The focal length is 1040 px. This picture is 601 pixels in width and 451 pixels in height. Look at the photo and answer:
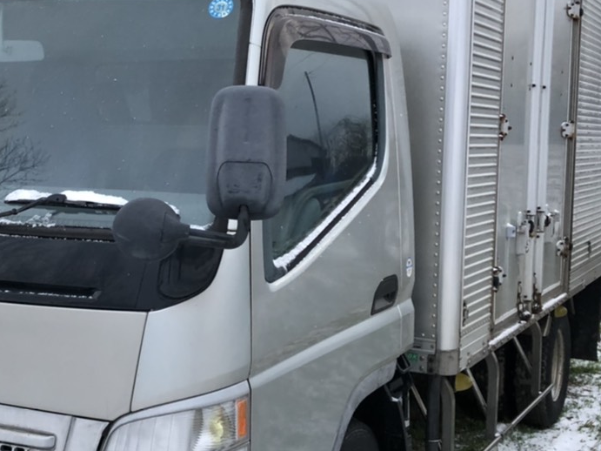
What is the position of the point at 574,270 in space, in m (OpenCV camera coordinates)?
(1.71, 0.28, 6.79)

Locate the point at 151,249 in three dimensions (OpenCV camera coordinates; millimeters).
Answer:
(-374, 60, 2601)

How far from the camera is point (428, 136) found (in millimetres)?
4200

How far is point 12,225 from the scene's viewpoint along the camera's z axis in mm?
2835

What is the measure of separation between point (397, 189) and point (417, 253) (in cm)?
42

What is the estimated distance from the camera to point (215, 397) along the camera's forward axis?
278 cm

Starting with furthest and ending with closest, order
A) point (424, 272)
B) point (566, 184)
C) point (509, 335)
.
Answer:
1. point (566, 184)
2. point (509, 335)
3. point (424, 272)

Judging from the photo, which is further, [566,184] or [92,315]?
[566,184]

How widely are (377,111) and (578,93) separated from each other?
9.98 feet

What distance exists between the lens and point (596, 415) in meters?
7.38

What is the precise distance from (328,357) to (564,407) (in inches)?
176

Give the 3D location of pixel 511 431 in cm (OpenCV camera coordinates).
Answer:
(132, 130, 673)

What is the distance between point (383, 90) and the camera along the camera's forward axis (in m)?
3.90

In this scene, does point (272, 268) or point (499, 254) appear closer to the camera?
point (272, 268)

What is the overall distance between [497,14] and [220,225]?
238 cm

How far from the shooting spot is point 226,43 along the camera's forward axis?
3.07m

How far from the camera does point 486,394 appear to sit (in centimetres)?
542

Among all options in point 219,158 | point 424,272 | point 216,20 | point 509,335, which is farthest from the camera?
point 509,335

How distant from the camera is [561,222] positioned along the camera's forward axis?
249 inches

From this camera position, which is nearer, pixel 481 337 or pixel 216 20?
pixel 216 20

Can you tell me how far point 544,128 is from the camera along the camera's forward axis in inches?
227

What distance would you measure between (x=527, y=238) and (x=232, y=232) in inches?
121

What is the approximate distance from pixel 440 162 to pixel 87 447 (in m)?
1.99
